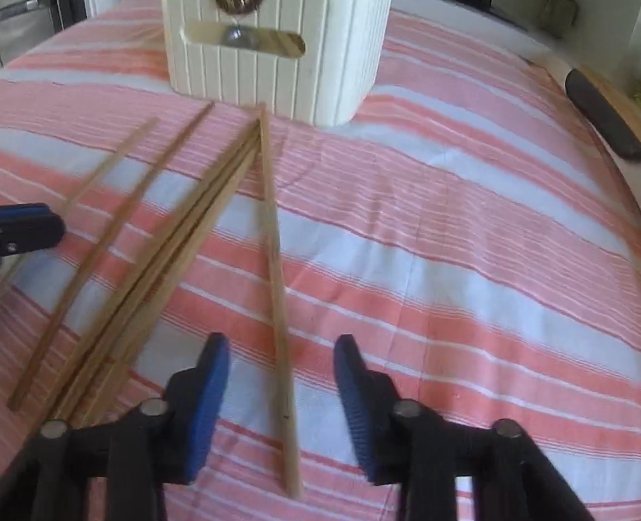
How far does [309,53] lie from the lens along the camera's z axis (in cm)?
18.5

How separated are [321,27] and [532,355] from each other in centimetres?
21.4

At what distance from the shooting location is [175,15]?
0.602ft

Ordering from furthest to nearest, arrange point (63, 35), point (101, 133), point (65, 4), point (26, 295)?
point (65, 4), point (63, 35), point (101, 133), point (26, 295)

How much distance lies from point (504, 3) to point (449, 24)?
0.622 metres

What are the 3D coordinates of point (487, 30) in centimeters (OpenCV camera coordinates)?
(33.7, -43.0, 49.4)

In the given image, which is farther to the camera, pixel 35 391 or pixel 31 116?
pixel 31 116

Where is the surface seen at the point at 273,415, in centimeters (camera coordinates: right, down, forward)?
(-1.6, 5.8, 11.9)

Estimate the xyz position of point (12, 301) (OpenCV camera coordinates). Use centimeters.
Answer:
(-14.9, 2.2, 11.8)

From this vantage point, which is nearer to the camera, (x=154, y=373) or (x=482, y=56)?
(x=154, y=373)

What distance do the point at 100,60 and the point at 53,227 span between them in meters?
0.267

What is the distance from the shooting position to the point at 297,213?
0.586 ft

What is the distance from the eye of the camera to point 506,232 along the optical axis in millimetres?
195

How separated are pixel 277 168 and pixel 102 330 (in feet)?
0.427

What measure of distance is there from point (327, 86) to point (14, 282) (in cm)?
21.8

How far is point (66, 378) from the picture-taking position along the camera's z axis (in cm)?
10.7

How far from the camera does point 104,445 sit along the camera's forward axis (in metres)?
0.061

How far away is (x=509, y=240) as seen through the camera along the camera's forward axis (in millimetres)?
192

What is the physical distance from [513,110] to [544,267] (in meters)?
0.223

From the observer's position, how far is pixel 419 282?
164 mm

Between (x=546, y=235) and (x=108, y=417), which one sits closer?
(x=108, y=417)

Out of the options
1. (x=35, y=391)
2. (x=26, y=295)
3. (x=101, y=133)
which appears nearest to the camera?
(x=35, y=391)

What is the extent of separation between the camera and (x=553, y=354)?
0.149m
